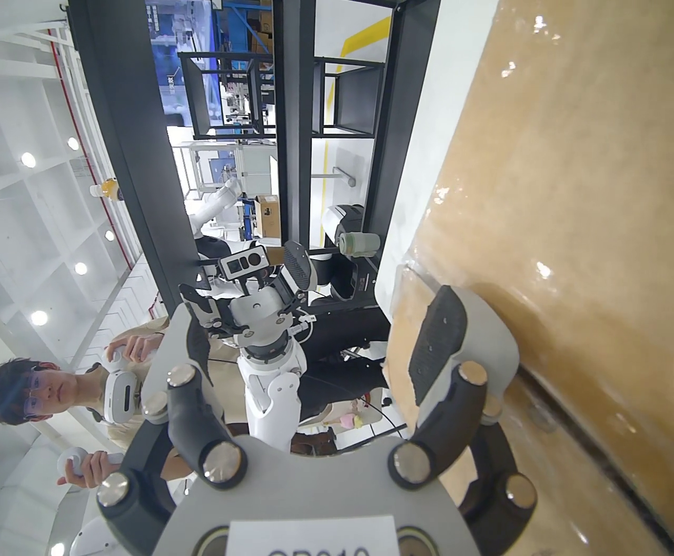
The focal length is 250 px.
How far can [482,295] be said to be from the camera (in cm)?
10.6

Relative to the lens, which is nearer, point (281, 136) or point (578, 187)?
point (578, 187)

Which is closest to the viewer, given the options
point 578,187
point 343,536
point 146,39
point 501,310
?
point 343,536

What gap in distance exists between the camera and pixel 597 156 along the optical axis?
0.061 metres

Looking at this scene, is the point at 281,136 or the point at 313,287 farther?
the point at 281,136

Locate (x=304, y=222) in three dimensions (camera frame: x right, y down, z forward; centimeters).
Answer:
(-5.9, -12.1, 55.8)

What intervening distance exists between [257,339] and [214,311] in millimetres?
66

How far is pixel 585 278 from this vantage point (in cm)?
7.0

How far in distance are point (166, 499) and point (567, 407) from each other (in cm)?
12.3

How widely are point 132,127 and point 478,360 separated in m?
0.636

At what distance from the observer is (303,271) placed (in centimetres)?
26.5

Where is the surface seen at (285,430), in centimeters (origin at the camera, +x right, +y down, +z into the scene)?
(-7.6, 25.5, 43.0)

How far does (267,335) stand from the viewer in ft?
1.000

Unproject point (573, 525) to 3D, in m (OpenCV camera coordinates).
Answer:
(0.084, 0.085, 0.077)

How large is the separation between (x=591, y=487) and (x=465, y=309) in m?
0.069

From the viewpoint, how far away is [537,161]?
0.076 m

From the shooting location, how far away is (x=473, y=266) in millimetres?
108

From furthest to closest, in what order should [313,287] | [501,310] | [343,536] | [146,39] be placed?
[146,39] → [313,287] → [501,310] → [343,536]

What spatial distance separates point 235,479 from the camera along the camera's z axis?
0.052m

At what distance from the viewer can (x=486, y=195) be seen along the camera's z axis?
0.096 metres

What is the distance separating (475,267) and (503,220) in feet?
0.076

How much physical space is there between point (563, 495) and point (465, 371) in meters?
0.067

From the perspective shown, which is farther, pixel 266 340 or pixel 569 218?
pixel 266 340
